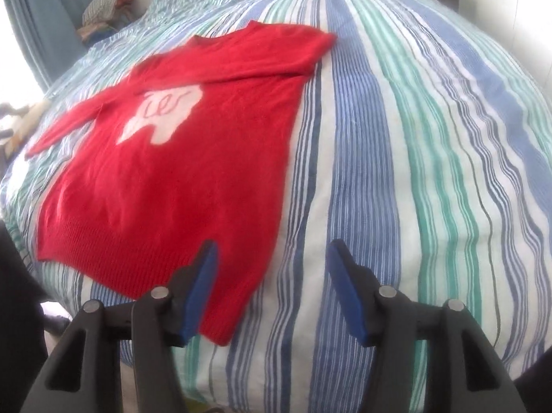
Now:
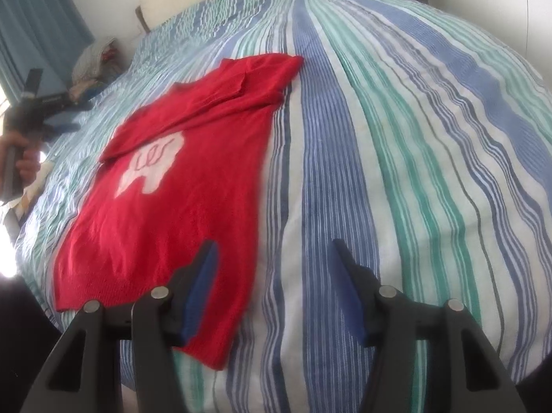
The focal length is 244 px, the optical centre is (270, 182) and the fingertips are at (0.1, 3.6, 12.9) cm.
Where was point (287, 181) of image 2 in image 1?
[316, 155]
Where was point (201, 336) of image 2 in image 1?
[207, 308]
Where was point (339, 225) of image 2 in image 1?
[366, 210]
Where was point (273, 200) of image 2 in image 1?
[300, 173]
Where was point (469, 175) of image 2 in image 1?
[486, 190]
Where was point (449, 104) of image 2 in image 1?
[476, 118]
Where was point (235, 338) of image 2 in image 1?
[243, 313]
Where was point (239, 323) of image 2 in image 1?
[250, 298]
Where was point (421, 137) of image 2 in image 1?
[449, 143]
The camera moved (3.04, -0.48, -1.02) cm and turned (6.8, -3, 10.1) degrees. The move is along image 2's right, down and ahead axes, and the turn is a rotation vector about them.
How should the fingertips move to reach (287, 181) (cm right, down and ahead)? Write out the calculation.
Same point in image 1: (316, 155)
Lens distortion: small
Corrected for the turn = (316, 155) rotated by (-6.8, 3, -10.1) degrees = (326, 175)
Disparity in x = 326 − 287 = 39 px
Pixels from centre = 326 − 270 = 56 px
Depth = (focal length × move right − pixels from centre × move ahead) / disparity = (244 × 3.04 − 56 × (-1.02)) / 39 = (741.76 − (-57.12)) / 39 = 798.88 / 39 = 20.5 cm
Right of the camera = (x − centre x) × depth / focal length = (287 − 270) × 20.5 / 244 = 1.4 cm
Down from the camera = (y − centre y) × depth / focal length = (181 − 182) × 20.5 / 244 = -0.1 cm
Offset = (right, down, depth) − fingertips = (1.4, -0.1, 20.5) − (0.1, 3.6, 12.9) = (1.3, -3.7, 7.6) cm
Is that point where the fingertips would close? no
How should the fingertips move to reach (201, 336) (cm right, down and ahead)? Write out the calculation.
Same point in image 1: (207, 308)
Lens distortion: too large to triangulate
Depth ≈ 14.2 cm
Right of the camera ≈ -4.9 cm
Down from the camera ≈ 10.9 cm
Offset = (right, down, depth) − fingertips = (-4.9, 10.9, 14.2) − (0.1, 3.6, 12.9) = (-5.0, 7.3, 1.3) cm
Is that point where the fingertips would close? no
